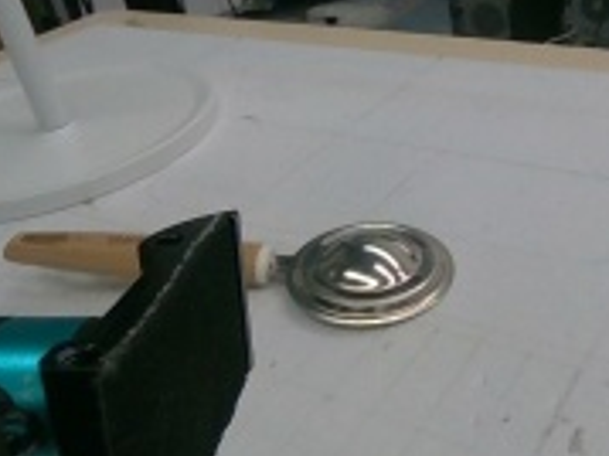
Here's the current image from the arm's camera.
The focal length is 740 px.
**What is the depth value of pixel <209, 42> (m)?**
It's 0.661 m away.

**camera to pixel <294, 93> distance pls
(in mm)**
The depth is 523 mm.

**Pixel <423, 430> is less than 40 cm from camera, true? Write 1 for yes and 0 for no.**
1

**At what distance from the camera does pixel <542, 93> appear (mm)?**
About 446 mm.

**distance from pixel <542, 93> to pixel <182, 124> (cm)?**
That's roughly 22.7 cm.

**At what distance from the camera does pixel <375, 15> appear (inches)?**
The camera is 112.7 in from pixel <375, 15>.

